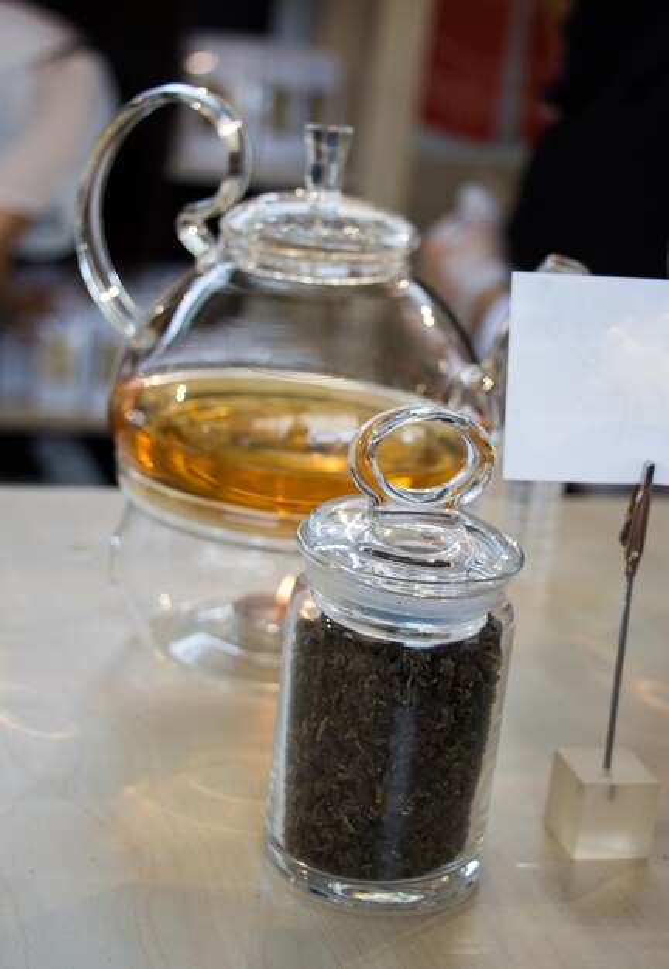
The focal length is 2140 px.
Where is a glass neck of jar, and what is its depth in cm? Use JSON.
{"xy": [403, 609], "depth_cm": 62.0}
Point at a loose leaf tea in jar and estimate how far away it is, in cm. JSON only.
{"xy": [394, 686], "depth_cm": 62.6}
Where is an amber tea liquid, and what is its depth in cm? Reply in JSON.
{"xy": [267, 435], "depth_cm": 79.0}
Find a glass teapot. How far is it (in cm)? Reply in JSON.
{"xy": [264, 349], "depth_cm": 80.8}
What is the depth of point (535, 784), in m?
0.737
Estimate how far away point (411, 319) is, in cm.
82.7
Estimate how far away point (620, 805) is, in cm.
68.8
